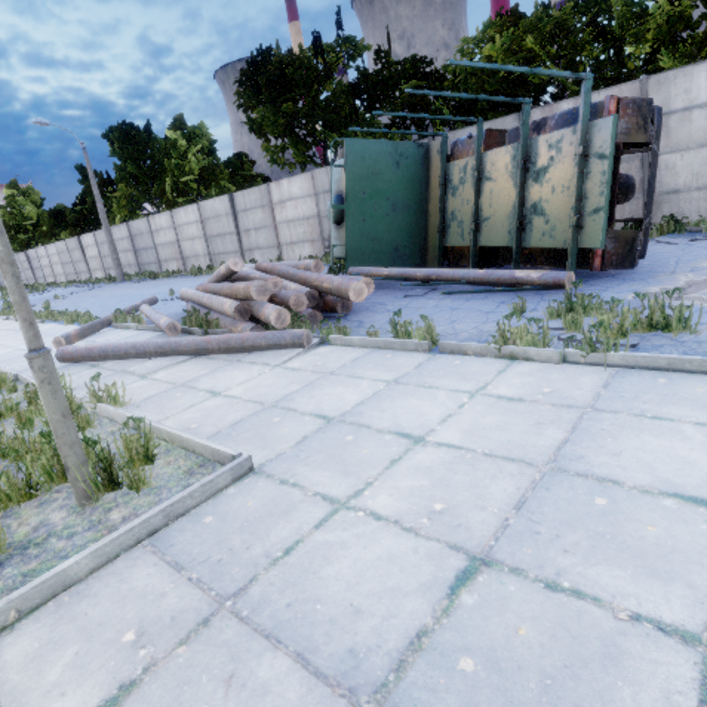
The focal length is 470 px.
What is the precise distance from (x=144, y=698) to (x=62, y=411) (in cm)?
227

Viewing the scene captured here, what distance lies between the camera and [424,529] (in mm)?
2970

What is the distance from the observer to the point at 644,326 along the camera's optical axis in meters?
5.56

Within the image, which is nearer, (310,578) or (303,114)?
(310,578)

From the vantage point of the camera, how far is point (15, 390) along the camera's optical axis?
302 inches

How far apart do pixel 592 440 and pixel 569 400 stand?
2.34 ft

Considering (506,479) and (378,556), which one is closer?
(378,556)

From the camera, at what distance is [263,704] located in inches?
81.5

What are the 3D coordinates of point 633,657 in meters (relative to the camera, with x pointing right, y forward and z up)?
(1.13, 2.06, -1.23)

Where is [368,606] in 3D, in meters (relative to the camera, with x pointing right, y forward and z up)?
(0.07, 2.48, -1.28)

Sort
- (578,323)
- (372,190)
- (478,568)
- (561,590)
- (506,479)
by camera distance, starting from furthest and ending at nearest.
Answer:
(372,190) > (578,323) > (506,479) > (478,568) > (561,590)

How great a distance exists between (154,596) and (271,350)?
484 cm

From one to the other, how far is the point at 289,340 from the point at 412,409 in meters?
3.06

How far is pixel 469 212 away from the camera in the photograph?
1094 centimetres

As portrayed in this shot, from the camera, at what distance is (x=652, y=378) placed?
4456mm

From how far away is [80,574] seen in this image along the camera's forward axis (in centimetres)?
297

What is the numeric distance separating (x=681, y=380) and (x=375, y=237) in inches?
354

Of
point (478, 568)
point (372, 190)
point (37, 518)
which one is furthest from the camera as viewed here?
point (372, 190)

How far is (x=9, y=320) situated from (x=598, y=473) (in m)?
22.7

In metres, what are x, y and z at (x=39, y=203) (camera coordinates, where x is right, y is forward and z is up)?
(-34.14, 48.94, 16.31)

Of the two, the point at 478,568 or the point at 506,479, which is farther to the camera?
the point at 506,479

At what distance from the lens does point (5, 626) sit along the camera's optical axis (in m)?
2.68

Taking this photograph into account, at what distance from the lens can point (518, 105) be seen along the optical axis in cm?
1514
